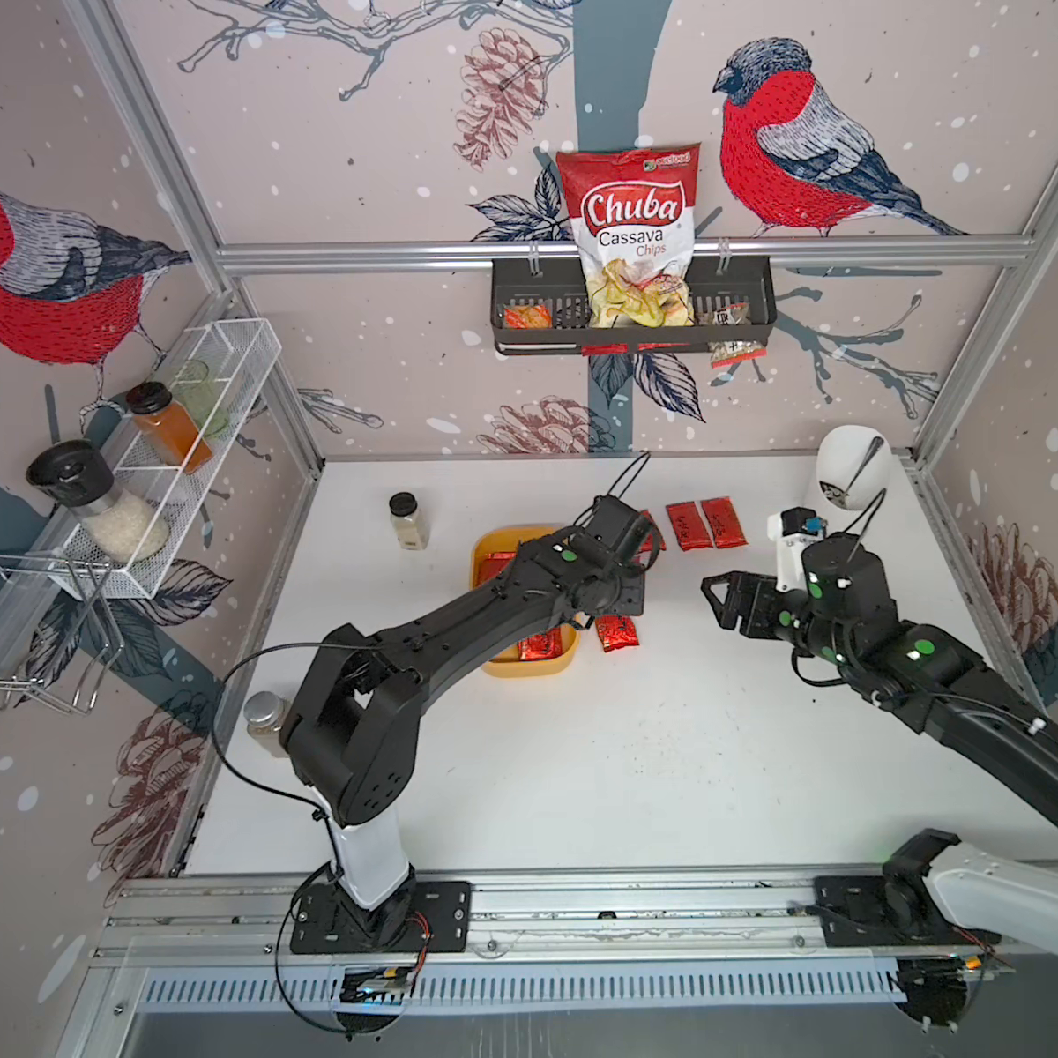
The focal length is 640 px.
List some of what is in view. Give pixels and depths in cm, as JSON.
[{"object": "black lid rice jar", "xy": [130, 532], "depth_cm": 66.2}, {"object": "black cap spice jar", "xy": [410, 525], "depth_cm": 104.2}, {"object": "orange spice bottle", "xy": [171, 434], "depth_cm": 73.1}, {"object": "green item on shelf", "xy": [199, 394], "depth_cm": 76.8}, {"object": "metal spoon", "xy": [838, 496], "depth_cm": 110.0}]
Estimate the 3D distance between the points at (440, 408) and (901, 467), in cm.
87.5
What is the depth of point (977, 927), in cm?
59.8
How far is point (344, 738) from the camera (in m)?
0.484
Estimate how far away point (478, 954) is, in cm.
72.7
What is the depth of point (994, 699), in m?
0.502
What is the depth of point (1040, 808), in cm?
47.5
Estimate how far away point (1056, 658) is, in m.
0.937
